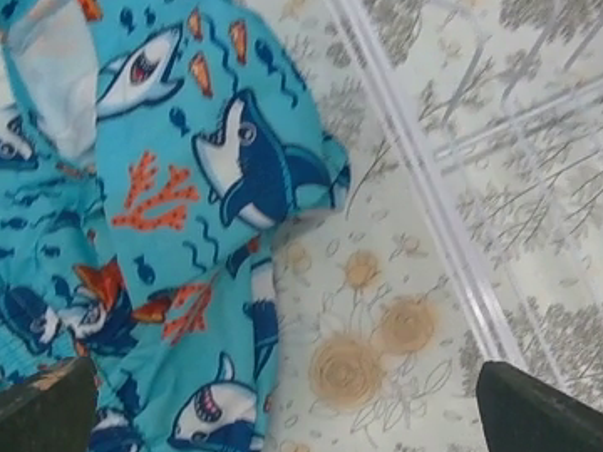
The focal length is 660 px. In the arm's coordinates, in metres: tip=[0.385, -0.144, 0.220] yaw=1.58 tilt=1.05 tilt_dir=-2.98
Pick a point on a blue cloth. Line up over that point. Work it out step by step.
Blue cloth: pixel (94, 218)
Where the gripper would land: (394, 389)
Offset right in the image ≈ -0.154 m
Offset up in the image ≈ 0.090 m
Image right, in the arm's axes = (cos(yaw), sin(yaw)) = (cos(1.58), sin(1.58)) = (-0.009, 1.000)
Image up, in the arm's axes = (-sin(yaw), cos(yaw)) = (-1.000, -0.009)
Move = offset right × image right + offset up × image up = -0.154 × (-0.009, 1.000) + 0.090 × (-1.000, -0.009) = (-0.089, -0.155) m
New position = tip + move = (0.385, -0.144) + (-0.089, -0.155) = (0.296, -0.299) m
Distance to move = √((-0.089)² + (-0.155)²) = 0.179 m
Lined up before the move (within 0.02 m)? 0.179 ≥ 0.02, so no
